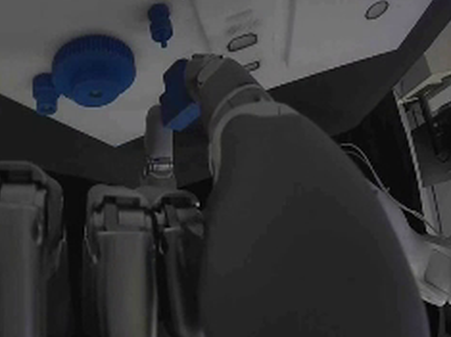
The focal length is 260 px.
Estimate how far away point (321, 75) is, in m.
0.299
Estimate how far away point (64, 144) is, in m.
0.284
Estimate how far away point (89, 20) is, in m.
0.138
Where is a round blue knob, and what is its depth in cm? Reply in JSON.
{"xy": [87, 66], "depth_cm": 15.5}
